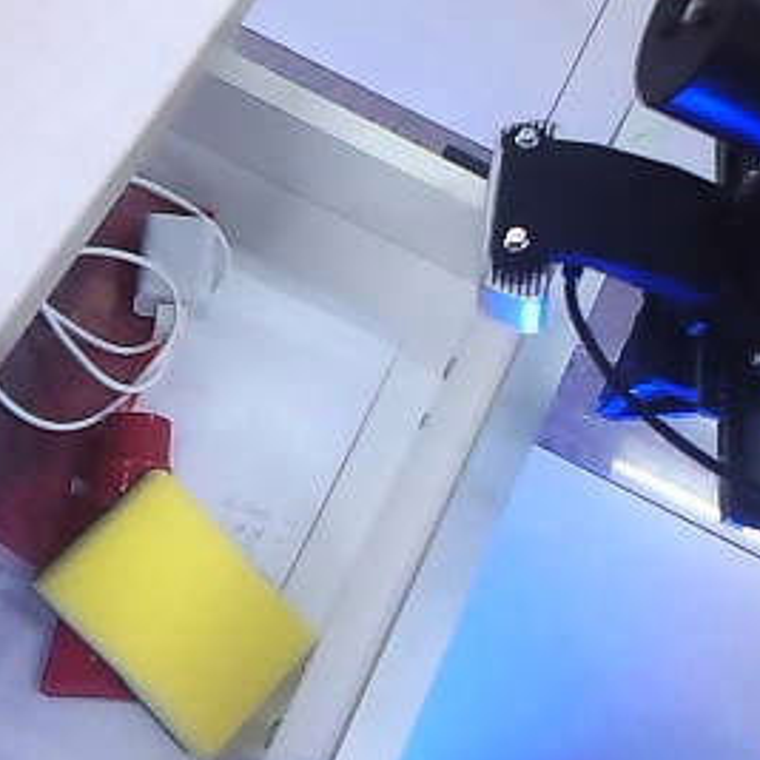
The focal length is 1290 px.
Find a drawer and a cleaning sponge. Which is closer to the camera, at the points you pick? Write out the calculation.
Drawer: at (351, 368), depth ~ 65.6 cm
Cleaning sponge: at (160, 590), depth ~ 53.8 cm
Compare the depths: 53.8 < 65.6
Answer: cleaning sponge
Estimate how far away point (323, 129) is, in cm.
64.8
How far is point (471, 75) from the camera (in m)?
1.534
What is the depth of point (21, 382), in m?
0.587
